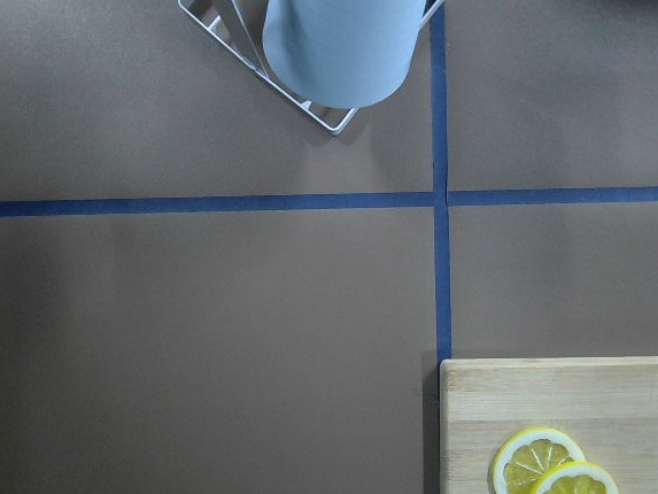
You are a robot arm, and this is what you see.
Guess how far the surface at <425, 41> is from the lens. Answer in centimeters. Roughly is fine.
Approximately 35 cm.
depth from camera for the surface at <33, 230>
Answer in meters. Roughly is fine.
Approximately 0.36 m.
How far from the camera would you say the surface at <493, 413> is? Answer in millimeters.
Approximately 336 mm.
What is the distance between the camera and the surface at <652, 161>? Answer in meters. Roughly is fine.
Approximately 0.35 m.
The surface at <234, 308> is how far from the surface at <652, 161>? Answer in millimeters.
Approximately 295 mm.
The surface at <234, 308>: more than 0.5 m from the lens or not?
No.
